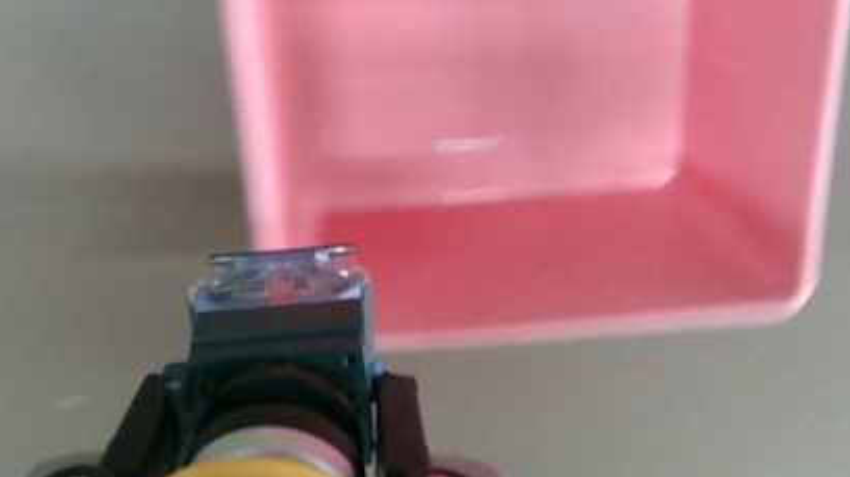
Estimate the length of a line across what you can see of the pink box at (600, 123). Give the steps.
Actual span: about 14.6 cm
Edges: (242, 151), (836, 105)
Span in the image = sqrt((836 - 242)^2 + (151 - 105)^2) = 596 px
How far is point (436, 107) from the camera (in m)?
0.265
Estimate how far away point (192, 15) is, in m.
0.256
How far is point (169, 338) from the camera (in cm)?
29.6
